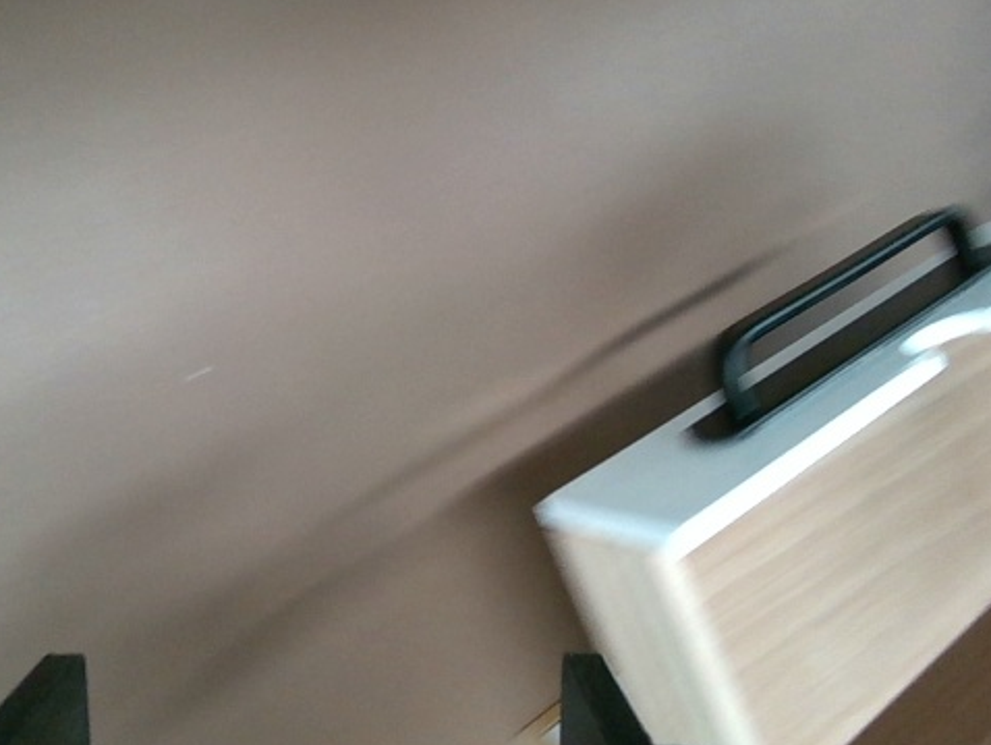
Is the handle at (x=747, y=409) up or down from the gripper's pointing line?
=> up
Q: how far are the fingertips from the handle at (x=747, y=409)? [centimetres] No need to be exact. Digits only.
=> 25
